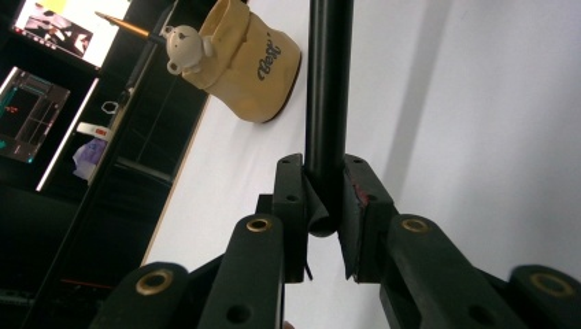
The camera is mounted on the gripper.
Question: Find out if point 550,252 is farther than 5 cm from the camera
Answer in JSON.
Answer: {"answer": true}

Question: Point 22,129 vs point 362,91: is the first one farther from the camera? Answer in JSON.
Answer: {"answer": true}

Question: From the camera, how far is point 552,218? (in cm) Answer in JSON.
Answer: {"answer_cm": 9.2}

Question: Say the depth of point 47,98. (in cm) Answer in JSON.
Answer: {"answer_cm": 129.8}

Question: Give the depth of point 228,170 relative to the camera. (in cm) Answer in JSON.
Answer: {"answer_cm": 30.0}

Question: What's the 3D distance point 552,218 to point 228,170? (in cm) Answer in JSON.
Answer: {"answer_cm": 25.4}

